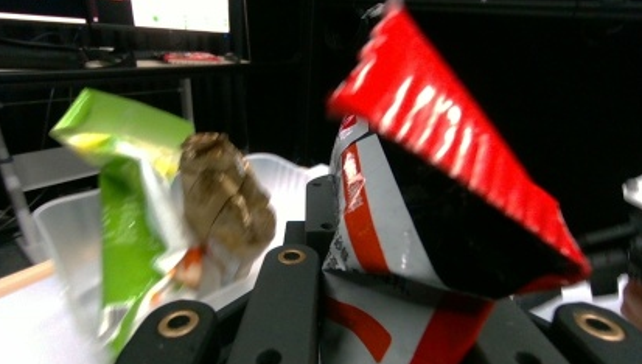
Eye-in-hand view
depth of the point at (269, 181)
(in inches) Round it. It's 17 inches away.
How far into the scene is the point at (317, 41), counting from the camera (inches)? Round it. Close to 57 inches.
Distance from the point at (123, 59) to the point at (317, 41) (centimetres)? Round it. approx 77 centimetres
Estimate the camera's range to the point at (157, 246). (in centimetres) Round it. About 24 centimetres.
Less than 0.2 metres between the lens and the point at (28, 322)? No.
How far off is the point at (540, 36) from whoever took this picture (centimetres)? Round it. About 101 centimetres from the camera.
